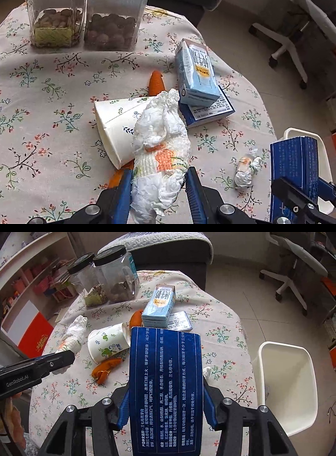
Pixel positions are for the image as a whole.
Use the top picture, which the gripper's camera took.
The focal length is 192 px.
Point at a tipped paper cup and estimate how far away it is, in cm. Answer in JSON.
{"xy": [117, 126], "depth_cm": 19.5}
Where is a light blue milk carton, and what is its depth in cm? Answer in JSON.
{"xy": [194, 73], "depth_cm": 26.2}
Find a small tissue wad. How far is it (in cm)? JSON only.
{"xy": [247, 169], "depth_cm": 25.1}
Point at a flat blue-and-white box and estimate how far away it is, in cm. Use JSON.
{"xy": [210, 110], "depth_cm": 28.6}
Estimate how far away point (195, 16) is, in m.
0.574
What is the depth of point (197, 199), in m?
0.084
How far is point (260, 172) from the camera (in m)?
0.288
